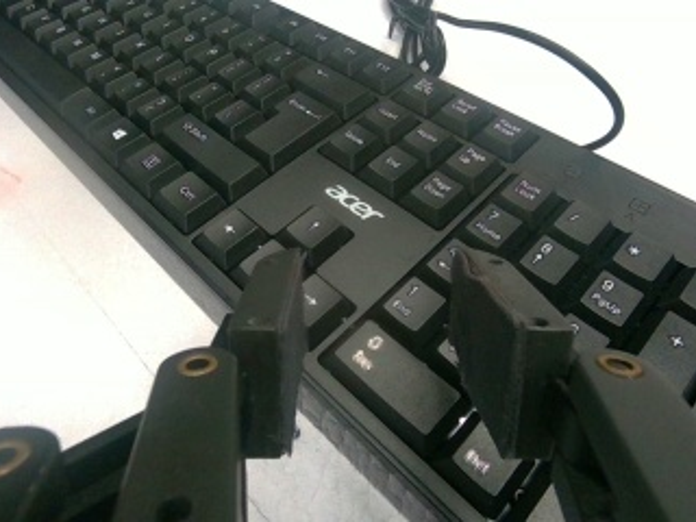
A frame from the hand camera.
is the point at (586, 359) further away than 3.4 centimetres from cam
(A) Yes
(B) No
A
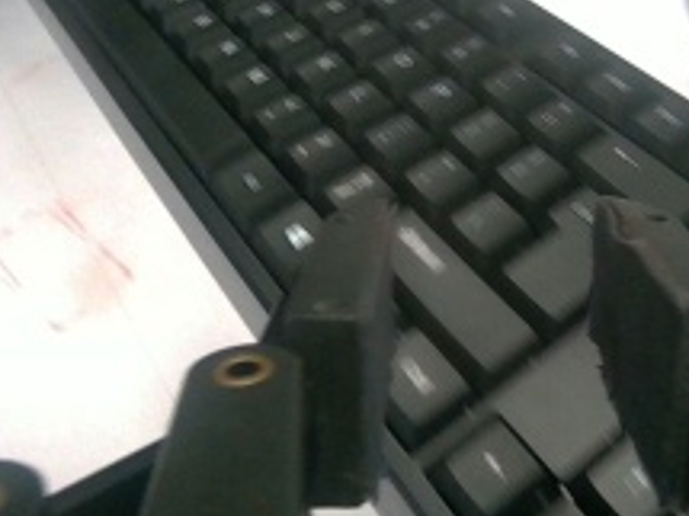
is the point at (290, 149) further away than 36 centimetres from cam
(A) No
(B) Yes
A
